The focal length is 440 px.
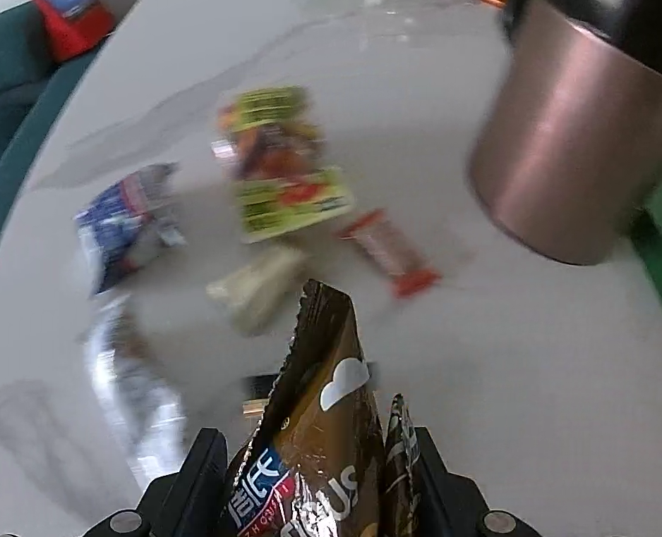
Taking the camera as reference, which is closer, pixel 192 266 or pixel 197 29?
pixel 192 266

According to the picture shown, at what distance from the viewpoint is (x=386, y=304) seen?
10.25 inches

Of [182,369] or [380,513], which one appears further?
[182,369]

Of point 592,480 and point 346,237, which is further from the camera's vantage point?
point 346,237

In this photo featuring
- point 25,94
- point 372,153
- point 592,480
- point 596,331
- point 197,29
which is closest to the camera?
point 592,480

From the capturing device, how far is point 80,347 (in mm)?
227

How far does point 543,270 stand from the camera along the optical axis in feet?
0.946

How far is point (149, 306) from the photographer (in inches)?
9.73

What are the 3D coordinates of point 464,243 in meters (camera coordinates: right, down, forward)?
(0.093, -0.019, 0.295)

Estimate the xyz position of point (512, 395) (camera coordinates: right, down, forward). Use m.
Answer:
(0.107, 0.072, 0.232)

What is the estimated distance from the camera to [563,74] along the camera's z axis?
0.686ft

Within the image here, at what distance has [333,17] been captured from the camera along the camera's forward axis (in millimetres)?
509

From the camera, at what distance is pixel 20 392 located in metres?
0.206

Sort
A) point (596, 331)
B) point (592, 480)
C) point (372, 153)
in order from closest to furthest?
point (592, 480)
point (596, 331)
point (372, 153)

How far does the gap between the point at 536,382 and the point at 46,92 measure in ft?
2.746

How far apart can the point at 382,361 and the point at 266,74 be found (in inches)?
12.44

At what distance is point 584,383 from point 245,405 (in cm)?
21.0

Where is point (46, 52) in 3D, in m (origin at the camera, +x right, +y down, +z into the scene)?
(-0.546, -0.454, 0.647)

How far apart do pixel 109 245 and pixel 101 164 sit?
12.8 cm

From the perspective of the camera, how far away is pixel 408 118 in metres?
0.376

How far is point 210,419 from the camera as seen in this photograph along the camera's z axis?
0.693ft

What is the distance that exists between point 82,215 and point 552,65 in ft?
1.029

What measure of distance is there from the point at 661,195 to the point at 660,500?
284mm
